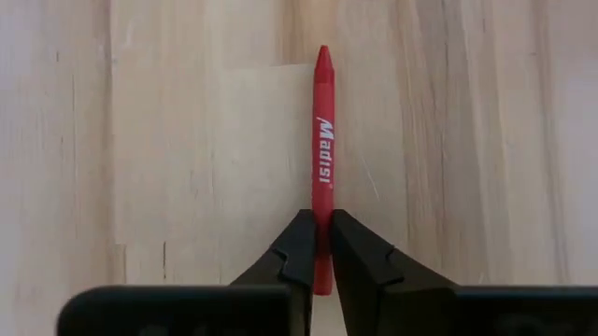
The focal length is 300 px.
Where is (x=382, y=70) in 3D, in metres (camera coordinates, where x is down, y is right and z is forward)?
(-0.035, 0.030, 0.107)

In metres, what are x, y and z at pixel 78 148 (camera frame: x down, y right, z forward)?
(-0.008, -0.085, 0.117)

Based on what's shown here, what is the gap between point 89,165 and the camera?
0.116m

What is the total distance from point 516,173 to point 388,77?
0.177ft

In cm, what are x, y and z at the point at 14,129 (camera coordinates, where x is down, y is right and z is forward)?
(-1.6, -11.2, 12.0)

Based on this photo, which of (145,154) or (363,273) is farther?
(145,154)

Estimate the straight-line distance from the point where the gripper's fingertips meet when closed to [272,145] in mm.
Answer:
33

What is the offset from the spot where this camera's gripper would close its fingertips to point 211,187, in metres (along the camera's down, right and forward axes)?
(-0.012, -0.042, 0.002)

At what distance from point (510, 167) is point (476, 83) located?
3.1 cm

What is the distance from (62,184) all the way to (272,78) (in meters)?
0.091

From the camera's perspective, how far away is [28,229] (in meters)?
0.117

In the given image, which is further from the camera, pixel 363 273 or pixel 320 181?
pixel 320 181

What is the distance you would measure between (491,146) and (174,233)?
4.55 inches

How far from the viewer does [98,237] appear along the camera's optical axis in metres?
0.114

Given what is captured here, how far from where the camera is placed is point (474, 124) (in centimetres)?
10.3

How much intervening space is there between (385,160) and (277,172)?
0.038m

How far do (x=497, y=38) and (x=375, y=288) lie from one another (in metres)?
0.096

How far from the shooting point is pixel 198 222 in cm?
11.1

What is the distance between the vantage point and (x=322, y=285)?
0.330 feet

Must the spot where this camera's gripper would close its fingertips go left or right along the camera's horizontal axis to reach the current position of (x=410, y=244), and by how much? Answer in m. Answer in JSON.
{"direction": "right", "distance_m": 0.028}

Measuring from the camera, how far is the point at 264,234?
10.8 cm

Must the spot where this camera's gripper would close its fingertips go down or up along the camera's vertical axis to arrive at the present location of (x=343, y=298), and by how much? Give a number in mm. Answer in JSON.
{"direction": "down", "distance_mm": 20}

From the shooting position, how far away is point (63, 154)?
0.384 ft

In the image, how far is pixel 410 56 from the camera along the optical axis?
0.106 metres
